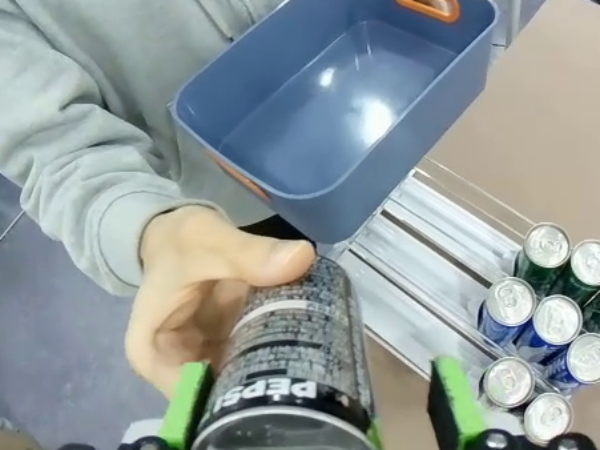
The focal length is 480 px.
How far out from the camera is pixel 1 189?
2338 millimetres

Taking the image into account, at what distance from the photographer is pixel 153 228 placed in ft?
0.917

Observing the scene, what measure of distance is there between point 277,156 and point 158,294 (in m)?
0.270

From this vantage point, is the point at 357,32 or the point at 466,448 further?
the point at 357,32

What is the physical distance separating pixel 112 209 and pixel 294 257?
0.180 metres

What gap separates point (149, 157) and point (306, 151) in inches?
6.14

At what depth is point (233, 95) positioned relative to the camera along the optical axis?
18.91 inches

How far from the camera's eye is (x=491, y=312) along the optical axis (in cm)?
45.3

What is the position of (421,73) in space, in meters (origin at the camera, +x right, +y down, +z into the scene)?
(0.126, -0.159, 0.476)

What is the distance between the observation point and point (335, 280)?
183 millimetres

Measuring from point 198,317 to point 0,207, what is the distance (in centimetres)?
258.0

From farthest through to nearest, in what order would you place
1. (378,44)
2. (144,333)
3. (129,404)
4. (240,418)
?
(129,404), (378,44), (144,333), (240,418)

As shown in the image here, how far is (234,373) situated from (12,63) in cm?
39.5

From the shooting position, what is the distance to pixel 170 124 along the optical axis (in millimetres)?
529

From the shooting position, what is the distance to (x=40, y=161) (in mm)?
388

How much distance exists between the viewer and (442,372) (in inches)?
5.18

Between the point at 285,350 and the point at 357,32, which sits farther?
the point at 357,32

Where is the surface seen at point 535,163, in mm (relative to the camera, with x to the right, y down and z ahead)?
(347, -92, 645)

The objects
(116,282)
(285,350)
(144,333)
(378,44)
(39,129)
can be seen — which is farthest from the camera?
(378,44)

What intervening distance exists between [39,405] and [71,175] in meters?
1.814

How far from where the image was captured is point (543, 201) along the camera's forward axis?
24.37 inches

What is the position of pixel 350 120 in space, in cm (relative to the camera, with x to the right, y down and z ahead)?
(5.1, -10.7, 47.8)

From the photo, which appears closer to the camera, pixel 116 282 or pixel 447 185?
pixel 116 282
